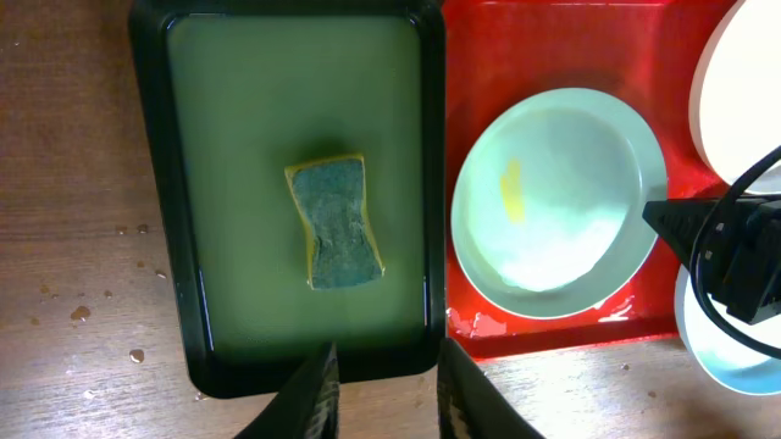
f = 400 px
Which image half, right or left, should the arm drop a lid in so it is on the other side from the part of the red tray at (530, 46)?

left

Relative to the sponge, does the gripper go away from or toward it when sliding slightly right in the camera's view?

away from

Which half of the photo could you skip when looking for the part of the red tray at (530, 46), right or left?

left

